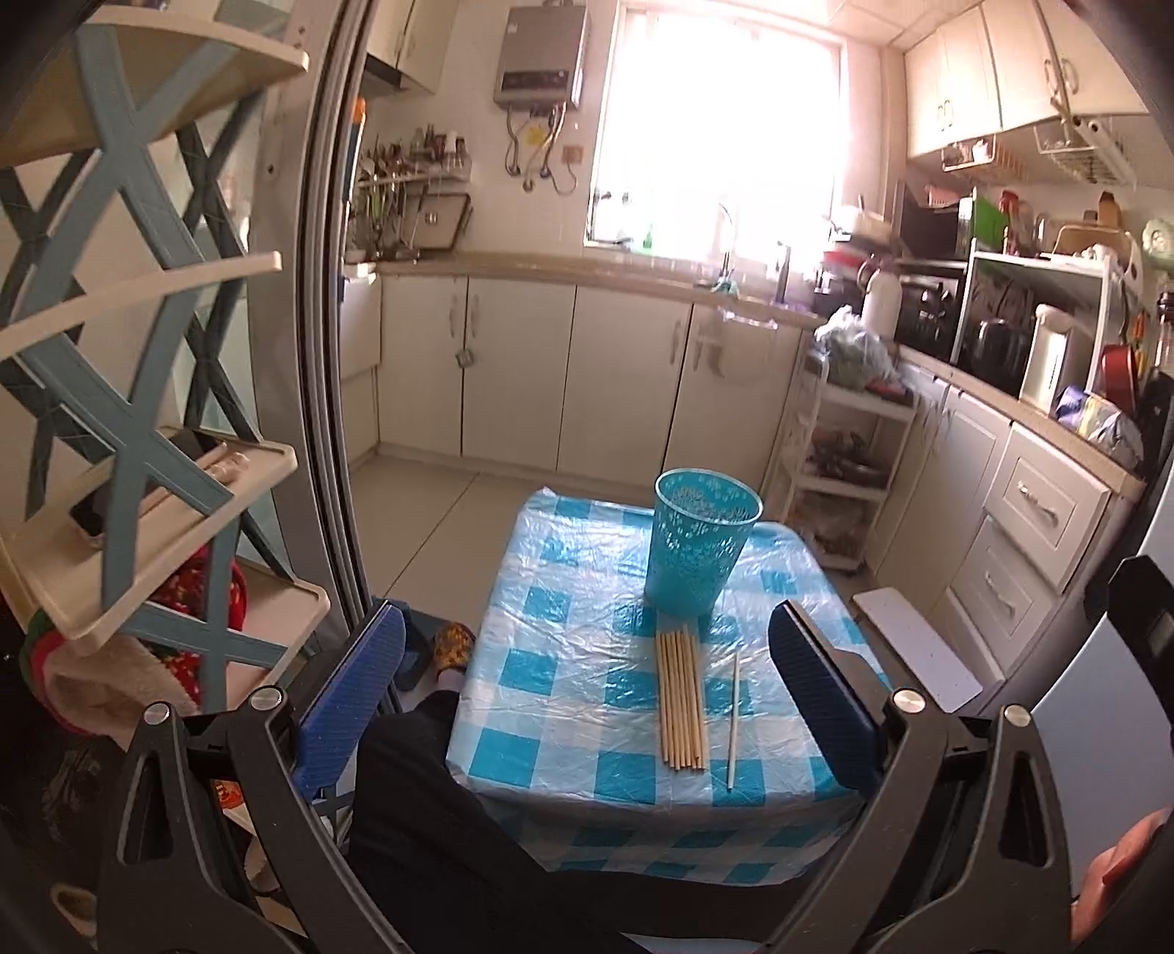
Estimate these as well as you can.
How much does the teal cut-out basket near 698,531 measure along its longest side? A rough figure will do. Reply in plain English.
Roughly 0.19 m at its longest.
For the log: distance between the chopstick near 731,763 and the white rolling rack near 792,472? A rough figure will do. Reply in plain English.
Estimated: 1.08 m.
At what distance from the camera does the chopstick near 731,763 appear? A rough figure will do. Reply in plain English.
Looks like 0.36 m.
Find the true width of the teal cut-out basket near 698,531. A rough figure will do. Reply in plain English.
Approximately 0.11 m.
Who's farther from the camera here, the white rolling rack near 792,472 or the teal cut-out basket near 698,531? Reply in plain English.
Probably the white rolling rack.
